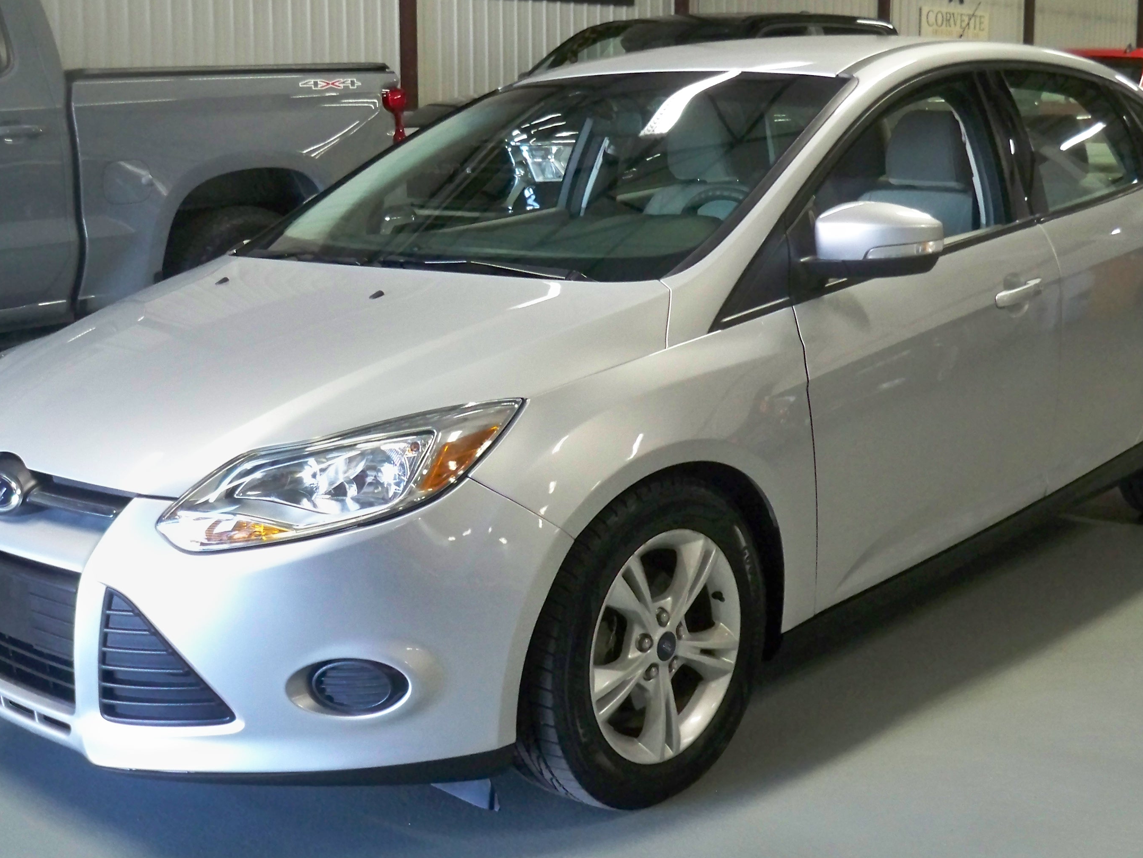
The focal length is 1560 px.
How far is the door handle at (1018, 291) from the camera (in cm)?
363.3
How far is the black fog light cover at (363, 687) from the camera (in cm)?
255.9
